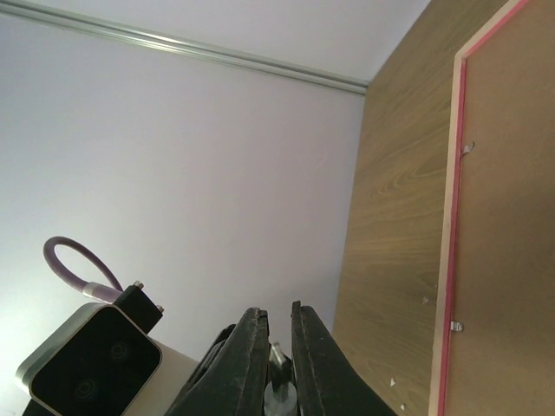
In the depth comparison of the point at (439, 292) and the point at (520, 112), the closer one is the point at (520, 112).
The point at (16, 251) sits 712 mm from the camera.
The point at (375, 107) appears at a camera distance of 729 mm.
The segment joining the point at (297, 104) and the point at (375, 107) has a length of 192 mm.
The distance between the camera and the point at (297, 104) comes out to 824 mm.
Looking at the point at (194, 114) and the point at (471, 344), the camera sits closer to the point at (471, 344).
